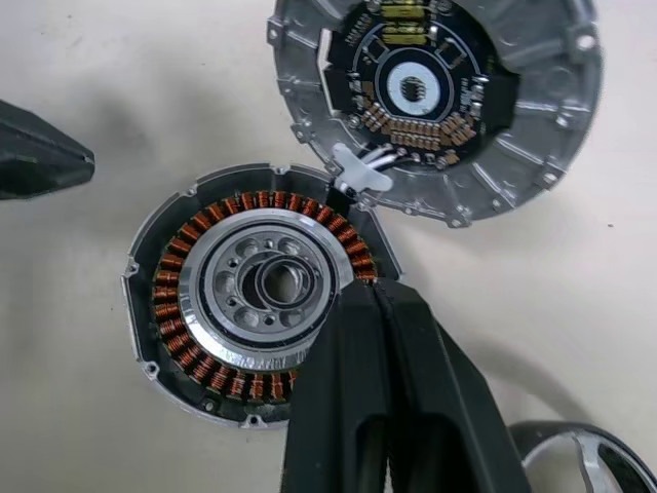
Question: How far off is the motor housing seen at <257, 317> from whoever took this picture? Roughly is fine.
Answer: 13 centimeters.

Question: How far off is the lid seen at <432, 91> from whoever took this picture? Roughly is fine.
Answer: 11 centimeters.

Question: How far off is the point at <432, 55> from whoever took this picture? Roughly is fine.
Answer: 11 centimeters.

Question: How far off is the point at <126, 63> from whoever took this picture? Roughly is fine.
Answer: 20 centimeters.

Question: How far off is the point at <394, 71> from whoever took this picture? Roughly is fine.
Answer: 12 centimeters.

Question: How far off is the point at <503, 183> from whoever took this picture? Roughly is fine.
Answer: 12 centimeters.

